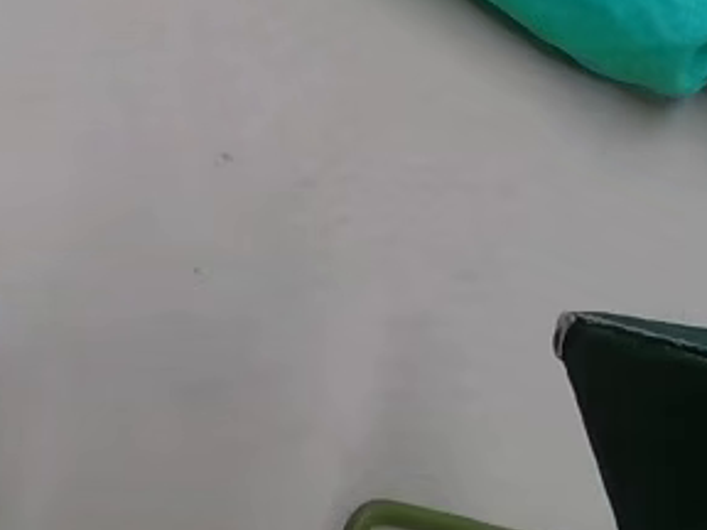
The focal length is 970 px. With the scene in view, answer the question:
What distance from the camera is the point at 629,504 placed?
0.309ft

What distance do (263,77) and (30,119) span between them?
0.047m

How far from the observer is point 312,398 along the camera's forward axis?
16.5 centimetres

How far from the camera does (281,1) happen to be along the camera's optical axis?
0.191 meters

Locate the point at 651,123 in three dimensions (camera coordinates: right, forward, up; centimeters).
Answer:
(6.8, 23.7, 3.3)

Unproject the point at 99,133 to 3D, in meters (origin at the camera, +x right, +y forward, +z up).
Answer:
(-0.043, 0.161, 0.022)

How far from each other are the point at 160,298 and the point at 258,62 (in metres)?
0.053

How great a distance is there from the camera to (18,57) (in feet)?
0.518

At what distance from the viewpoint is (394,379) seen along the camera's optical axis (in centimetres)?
17.4

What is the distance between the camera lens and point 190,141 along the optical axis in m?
0.170

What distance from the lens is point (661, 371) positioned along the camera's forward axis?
0.085 meters

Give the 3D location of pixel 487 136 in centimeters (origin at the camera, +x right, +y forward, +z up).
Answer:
(2.7, 20.8, 2.7)

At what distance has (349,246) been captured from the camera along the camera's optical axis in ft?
0.589

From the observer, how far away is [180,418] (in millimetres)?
153
